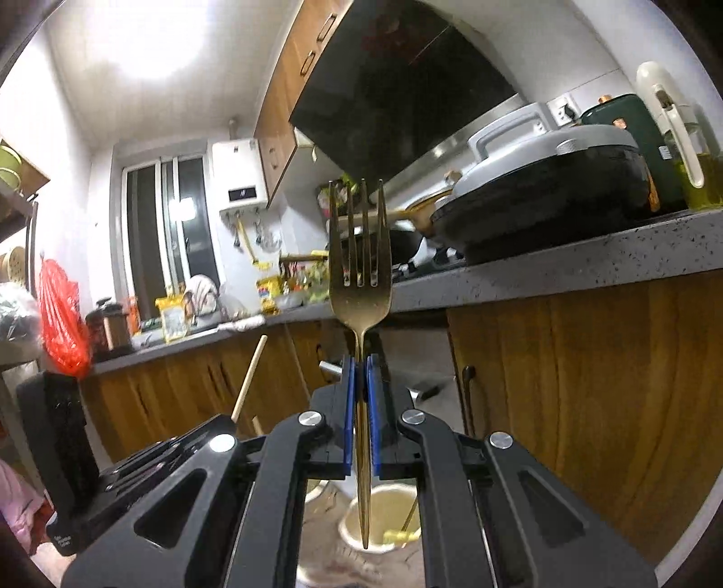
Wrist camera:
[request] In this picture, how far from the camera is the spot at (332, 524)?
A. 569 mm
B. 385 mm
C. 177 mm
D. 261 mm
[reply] C.
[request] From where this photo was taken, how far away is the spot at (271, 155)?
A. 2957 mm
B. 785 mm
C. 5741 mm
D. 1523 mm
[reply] D.
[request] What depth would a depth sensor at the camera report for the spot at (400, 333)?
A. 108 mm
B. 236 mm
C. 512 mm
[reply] C.
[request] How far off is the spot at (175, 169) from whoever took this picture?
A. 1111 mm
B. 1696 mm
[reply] B.
